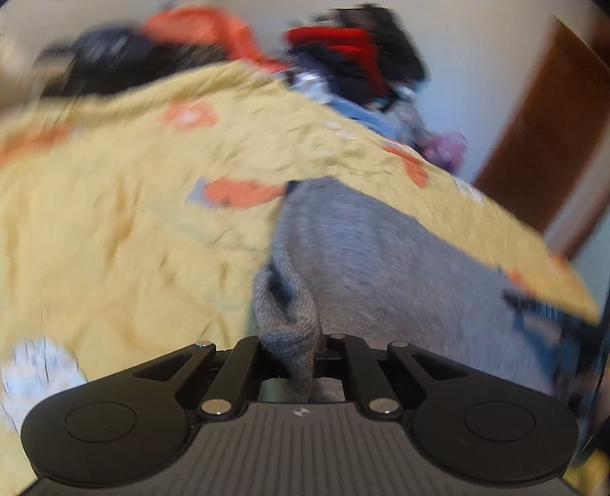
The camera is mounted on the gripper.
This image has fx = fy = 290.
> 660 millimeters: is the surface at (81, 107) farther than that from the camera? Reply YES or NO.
NO
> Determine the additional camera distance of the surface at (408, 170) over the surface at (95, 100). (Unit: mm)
176
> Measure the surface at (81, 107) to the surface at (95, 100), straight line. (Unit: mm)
30
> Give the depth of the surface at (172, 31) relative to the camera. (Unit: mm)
590
